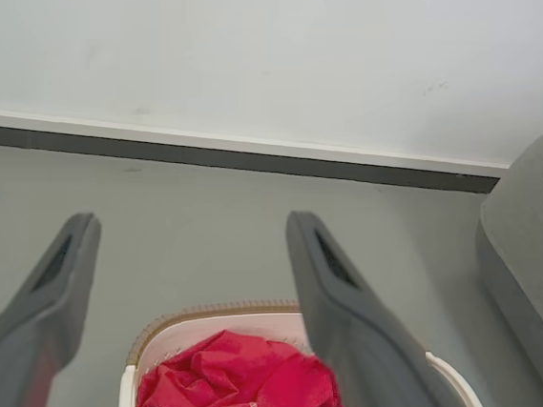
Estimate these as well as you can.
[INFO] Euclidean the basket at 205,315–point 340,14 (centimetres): 50.8
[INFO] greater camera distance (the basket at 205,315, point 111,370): point 111,370
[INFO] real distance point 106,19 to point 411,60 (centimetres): 49.2
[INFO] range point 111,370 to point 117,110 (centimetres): 43.0
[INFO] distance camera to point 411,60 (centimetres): 79.9
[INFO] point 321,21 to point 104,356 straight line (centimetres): 57.0
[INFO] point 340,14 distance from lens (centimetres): 72.2
